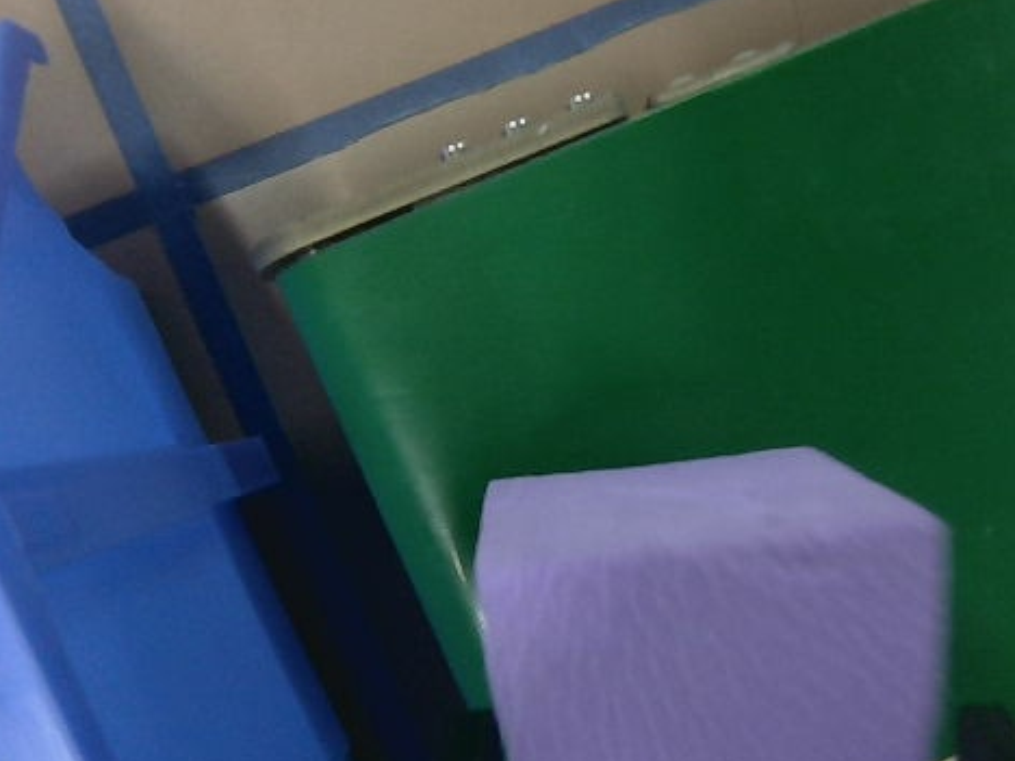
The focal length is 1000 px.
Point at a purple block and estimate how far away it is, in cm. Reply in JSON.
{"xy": [714, 631], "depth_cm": 14.3}
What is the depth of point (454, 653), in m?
0.21
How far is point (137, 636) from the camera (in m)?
0.17
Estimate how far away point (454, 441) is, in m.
0.20
